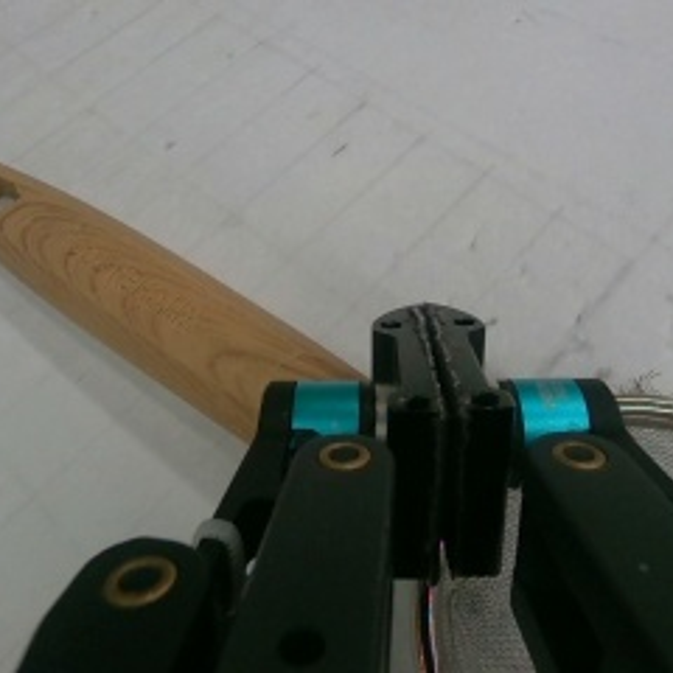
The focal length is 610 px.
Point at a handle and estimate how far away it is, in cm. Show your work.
Position in the image: (172, 318)
Endpoints: (107, 342), (166, 250)
Apparent size = sqrt((166 - 107)^2 + (342 - 250)^2) = 109 px
Actual size: about 2.3 cm
Distance from the camera = focal length * actual size / apparent size = 610 * 2.3 / 109 = 12.9 cm
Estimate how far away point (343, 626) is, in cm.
4.7
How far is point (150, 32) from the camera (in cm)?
17.8
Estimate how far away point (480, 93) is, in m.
0.158
